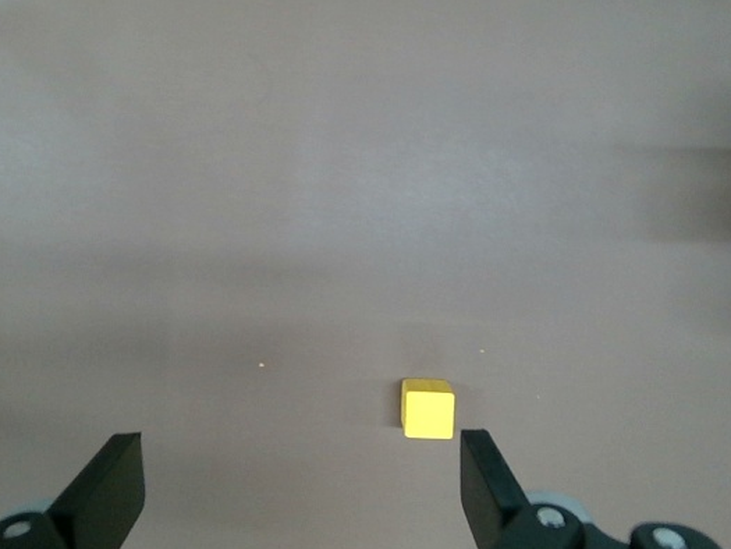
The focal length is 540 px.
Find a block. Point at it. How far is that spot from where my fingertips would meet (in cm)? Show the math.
Where the fingertips would meet: at (301, 440), depth ≈ 16.4 cm
Block: at (428, 408), depth ≈ 55.7 cm
Ahead = object depth - fingertip depth = 55.7 - 16.4 = 39.3 cm
Right of the fingertips ≈ 10.5 cm
Down from the fingertips ≈ 11.0 cm
Distance = sqrt(ahead^2 + right^2 + down^2) = sqrt(39.3^2 + 10.5^2 + 11.0^2) = 42.1 cm
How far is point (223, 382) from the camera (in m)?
0.613
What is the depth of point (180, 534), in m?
0.622
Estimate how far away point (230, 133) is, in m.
0.600
